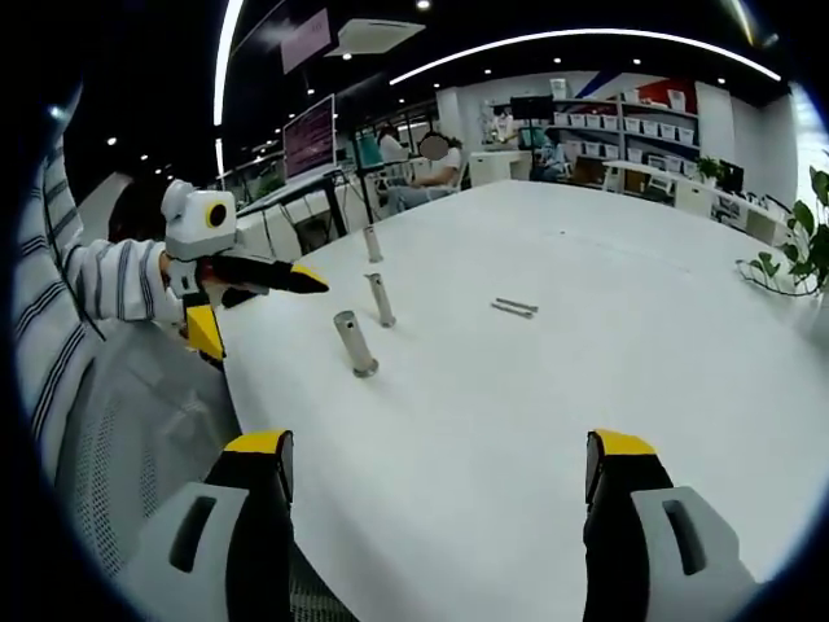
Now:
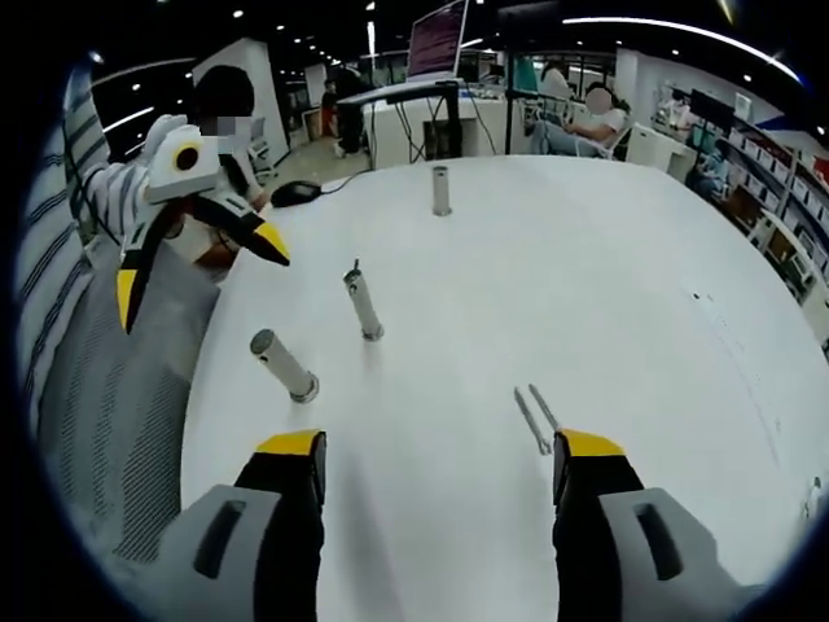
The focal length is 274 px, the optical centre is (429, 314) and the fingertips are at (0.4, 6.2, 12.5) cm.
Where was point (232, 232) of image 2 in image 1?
[263, 279]
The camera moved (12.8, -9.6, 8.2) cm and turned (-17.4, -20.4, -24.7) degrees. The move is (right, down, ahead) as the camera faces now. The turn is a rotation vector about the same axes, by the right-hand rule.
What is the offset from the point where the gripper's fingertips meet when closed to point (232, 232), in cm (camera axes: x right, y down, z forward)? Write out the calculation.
Same point in image 1: (263, 279)
Lens distortion: too large to triangulate
Depth ≈ 19.7 cm
Right of the camera ≈ -18.1 cm
Down from the camera ≈ -7.5 cm
Offset = (right, down, depth) − fingertips = (-18.1, -7.5, 19.7) − (0.4, 6.2, 12.5) = (-18.5, -13.7, 7.2) cm
Would the fingertips close on that exact spot? no
